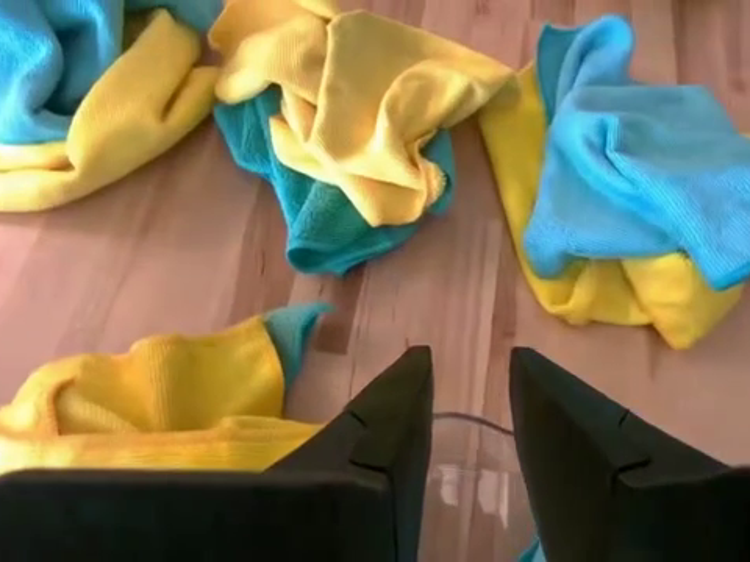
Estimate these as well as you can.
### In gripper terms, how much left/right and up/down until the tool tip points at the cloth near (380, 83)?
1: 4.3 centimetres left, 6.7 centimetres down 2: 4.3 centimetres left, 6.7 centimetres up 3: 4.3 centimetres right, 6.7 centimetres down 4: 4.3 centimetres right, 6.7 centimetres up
2: 4.3 centimetres left, 6.7 centimetres up

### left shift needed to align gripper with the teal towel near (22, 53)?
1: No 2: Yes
2: Yes

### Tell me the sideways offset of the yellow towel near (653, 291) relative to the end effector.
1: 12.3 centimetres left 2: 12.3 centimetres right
2: 12.3 centimetres right

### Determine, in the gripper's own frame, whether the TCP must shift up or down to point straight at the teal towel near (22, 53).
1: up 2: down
1: up

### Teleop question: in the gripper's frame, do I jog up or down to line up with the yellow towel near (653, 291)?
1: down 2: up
1: down

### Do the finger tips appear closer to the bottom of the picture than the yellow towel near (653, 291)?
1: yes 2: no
1: yes

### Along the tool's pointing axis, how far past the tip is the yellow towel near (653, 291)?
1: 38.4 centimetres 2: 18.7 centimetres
2: 18.7 centimetres

